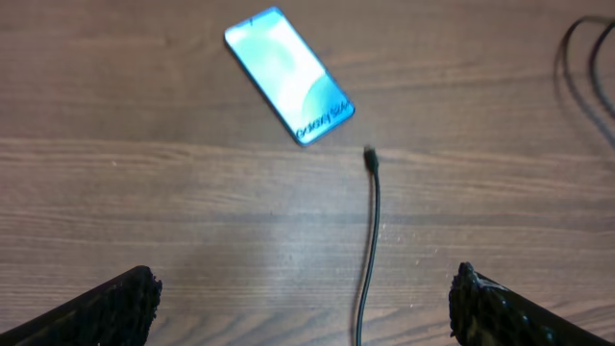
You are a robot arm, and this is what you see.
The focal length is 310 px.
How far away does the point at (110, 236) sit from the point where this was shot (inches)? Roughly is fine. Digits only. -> 11
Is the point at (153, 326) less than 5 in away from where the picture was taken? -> No.
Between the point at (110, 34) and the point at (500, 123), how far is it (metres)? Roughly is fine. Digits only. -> 0.46
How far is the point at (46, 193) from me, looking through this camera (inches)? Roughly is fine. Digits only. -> 11
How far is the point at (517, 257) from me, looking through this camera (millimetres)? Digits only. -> 334
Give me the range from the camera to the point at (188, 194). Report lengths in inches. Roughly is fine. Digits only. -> 12
